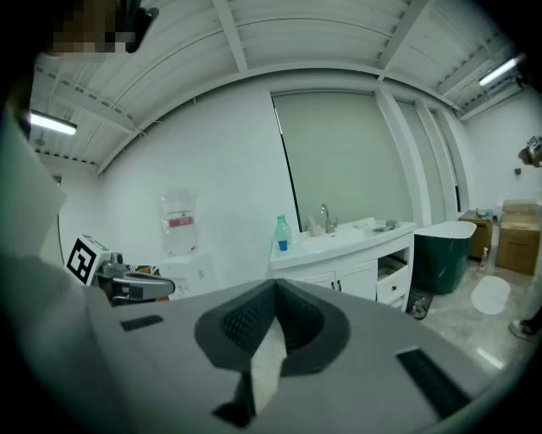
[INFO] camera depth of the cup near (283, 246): 85.6 centimeters
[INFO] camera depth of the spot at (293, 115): 127.7 centimeters
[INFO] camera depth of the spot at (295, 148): 127.1 centimeters
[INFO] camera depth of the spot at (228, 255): 119.1 centimeters
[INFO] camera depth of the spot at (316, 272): 64.9 centimeters
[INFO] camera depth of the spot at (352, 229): 102.2 centimeters
